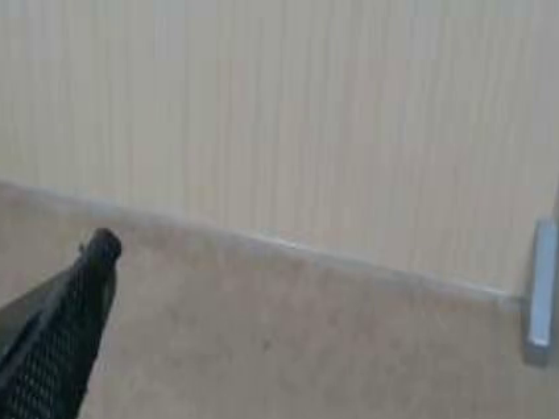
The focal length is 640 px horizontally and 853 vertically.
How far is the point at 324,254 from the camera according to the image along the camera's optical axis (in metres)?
1.044

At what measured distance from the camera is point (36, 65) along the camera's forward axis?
1.064 meters

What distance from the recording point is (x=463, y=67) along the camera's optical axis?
92.5 centimetres

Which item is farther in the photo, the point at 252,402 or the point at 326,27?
the point at 326,27

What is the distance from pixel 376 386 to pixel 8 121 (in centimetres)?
68.5

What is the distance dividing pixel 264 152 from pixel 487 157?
33.9cm

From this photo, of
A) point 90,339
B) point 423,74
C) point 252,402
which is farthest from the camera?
point 423,74

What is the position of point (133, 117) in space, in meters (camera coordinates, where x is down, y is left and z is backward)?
(-0.104, 0.224, -1.053)

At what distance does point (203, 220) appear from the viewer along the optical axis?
1.072 m

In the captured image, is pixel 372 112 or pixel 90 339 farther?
pixel 372 112

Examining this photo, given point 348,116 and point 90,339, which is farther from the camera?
point 348,116

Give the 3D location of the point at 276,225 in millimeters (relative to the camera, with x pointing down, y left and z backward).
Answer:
(22, 3, -1048)

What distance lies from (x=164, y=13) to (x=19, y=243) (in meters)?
0.333

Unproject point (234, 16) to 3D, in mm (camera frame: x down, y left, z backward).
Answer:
(-209, 63, -979)

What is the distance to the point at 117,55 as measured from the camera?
3.388 feet

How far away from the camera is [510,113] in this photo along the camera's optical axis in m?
0.926

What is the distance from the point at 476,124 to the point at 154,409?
542mm

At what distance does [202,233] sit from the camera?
1.065 m

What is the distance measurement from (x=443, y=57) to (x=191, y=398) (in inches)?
19.68

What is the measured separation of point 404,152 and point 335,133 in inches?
4.16

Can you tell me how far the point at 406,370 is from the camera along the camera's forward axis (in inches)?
32.94

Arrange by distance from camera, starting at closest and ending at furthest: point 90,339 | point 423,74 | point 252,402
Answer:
point 90,339 → point 252,402 → point 423,74

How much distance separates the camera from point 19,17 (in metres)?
1.051
